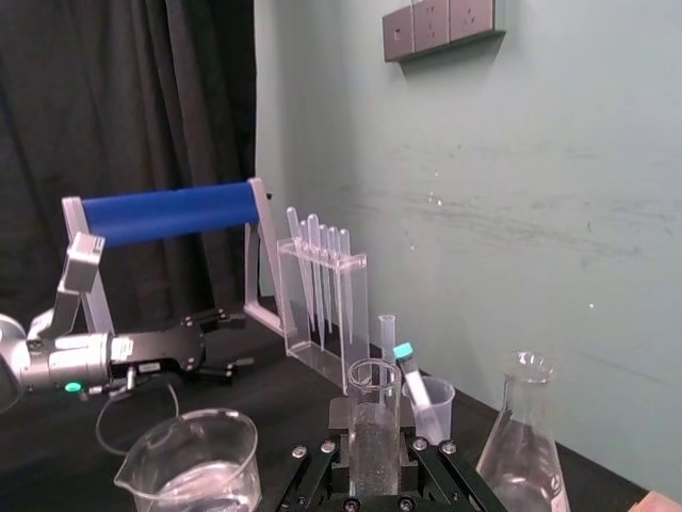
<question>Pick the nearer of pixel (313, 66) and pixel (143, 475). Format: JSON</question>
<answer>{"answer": "pixel (143, 475)"}</answer>
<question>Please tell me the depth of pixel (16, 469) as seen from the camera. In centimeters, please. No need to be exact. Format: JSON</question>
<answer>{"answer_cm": 46}</answer>
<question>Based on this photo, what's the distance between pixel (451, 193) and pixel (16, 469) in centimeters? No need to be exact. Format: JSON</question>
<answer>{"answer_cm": 79}</answer>
